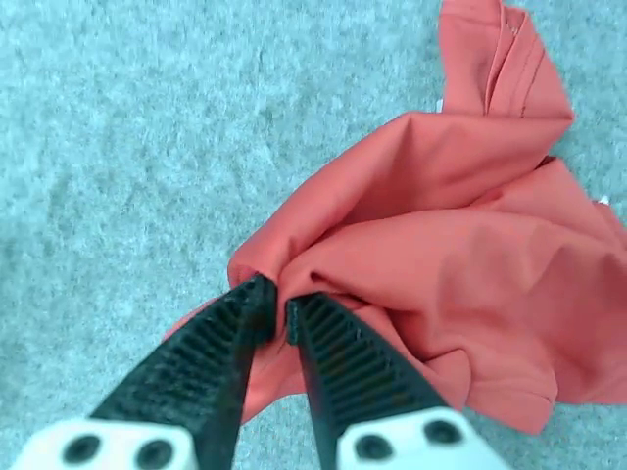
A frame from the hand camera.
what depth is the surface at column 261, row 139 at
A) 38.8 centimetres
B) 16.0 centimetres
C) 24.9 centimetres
C
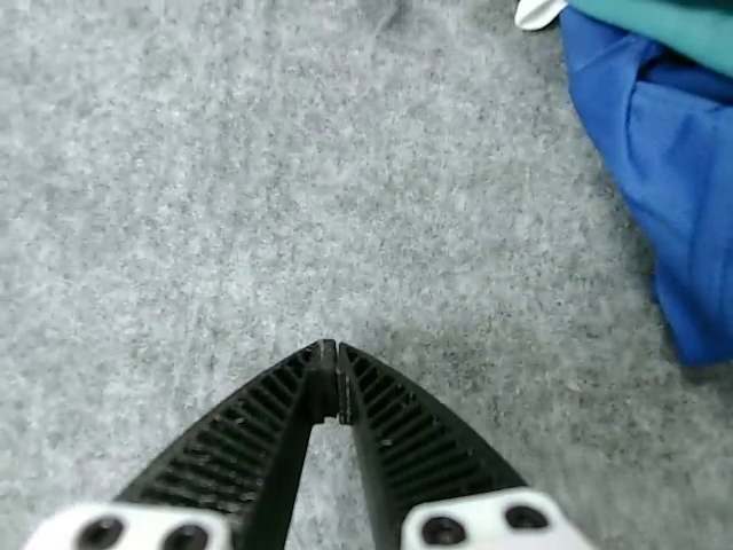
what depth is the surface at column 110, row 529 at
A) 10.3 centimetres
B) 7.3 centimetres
B
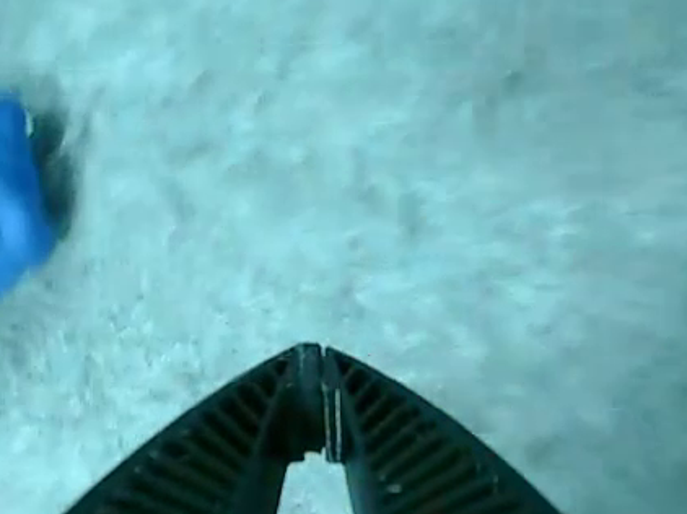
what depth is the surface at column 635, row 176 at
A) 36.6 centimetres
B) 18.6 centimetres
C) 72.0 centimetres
B
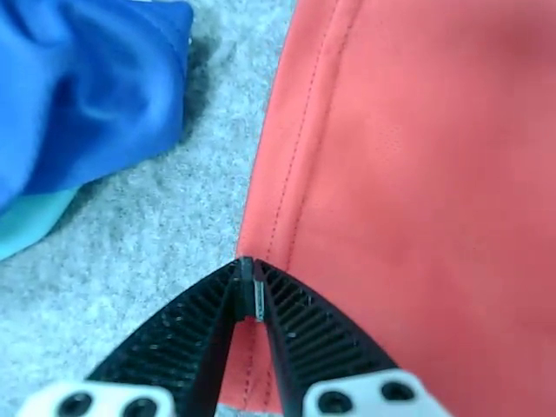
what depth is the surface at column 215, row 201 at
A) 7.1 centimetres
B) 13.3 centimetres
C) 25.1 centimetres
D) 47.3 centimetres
B
